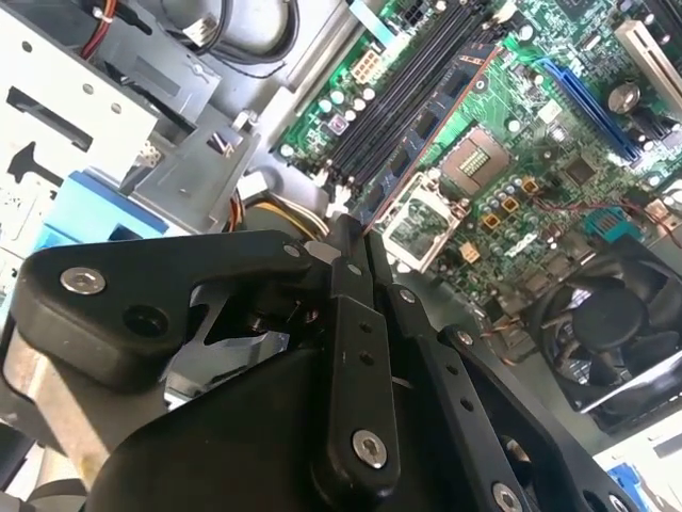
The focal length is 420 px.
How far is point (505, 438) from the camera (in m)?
0.093
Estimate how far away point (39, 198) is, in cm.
16.5
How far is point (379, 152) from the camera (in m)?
0.299
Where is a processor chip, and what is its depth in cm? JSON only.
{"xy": [476, 159], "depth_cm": 30.9}
